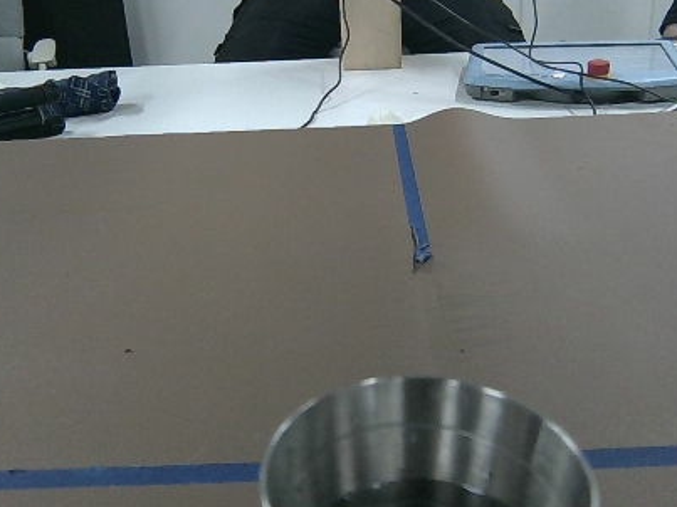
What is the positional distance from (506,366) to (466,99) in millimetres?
760

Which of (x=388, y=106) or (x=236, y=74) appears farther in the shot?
(x=236, y=74)

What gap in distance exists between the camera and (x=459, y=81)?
1.134 meters

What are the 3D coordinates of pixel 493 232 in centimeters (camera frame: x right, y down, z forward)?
(9.2, -1.2, 46.1)

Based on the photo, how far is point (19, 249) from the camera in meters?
0.476

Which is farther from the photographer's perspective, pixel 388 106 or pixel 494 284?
pixel 388 106

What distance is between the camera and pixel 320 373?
0.348m

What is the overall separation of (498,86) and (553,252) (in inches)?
25.05

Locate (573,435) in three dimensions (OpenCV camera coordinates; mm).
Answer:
(90, 70, 303)

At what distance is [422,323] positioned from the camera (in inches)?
14.95

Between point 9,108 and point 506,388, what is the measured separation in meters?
0.823

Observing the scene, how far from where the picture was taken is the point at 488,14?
143.8cm

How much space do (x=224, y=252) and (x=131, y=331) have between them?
87 millimetres

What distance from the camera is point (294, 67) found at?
4.121 ft

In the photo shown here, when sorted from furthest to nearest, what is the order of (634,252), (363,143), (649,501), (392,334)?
(363,143), (634,252), (392,334), (649,501)

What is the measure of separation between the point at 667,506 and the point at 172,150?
46.1cm

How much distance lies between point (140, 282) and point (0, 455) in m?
0.135

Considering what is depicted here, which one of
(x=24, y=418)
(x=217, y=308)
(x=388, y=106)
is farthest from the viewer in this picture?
(x=388, y=106)

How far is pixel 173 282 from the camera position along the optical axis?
16.84 inches

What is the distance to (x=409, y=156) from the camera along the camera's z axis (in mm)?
580

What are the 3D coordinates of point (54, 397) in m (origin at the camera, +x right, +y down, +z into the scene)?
(-0.123, 0.062, 0.344)

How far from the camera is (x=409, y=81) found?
1.148 metres

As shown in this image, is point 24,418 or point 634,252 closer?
point 24,418
